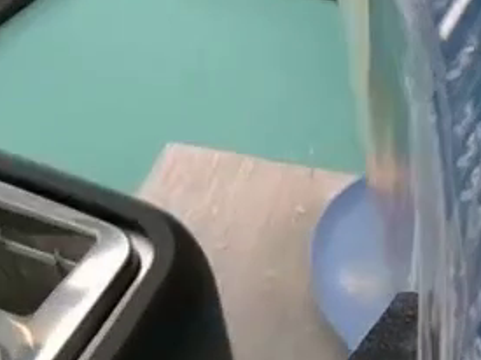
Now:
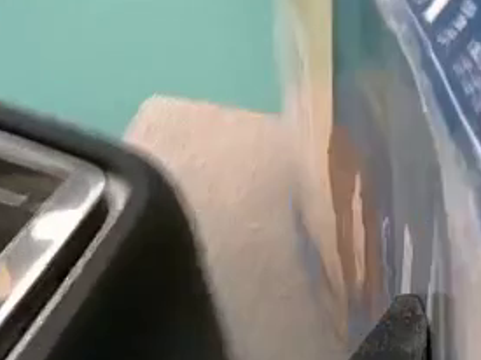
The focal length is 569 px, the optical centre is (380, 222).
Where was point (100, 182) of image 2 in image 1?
[127, 242]
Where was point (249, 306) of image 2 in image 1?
[264, 354]
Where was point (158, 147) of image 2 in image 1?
[178, 195]
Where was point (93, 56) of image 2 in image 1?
[115, 107]
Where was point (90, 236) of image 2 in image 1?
[120, 293]
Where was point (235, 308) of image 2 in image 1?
[250, 356]
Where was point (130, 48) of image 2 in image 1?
[150, 98]
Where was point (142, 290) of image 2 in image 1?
[167, 347]
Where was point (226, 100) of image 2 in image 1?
[243, 148]
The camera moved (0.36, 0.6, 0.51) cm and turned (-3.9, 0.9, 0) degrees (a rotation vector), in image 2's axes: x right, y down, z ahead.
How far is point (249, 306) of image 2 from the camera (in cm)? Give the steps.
In image 1: (264, 354)
Lens distortion: small
Without the rotation = (264, 354) rotated by (3.9, -0.9, 0) degrees = (256, 314)
Parallax in y = 314 − 306 = 8 px, too small to triangulate
Estimated depth ≈ 35.4 cm
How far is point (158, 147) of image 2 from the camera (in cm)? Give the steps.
In image 1: (178, 195)
Lens distortion: small
Without the rotation = (178, 195) rotated by (3.9, -0.9, 0) degrees = (167, 156)
Parallax in x = 167 − 158 = 9 px, too small to triangulate
Estimated depth ≈ 42.4 cm
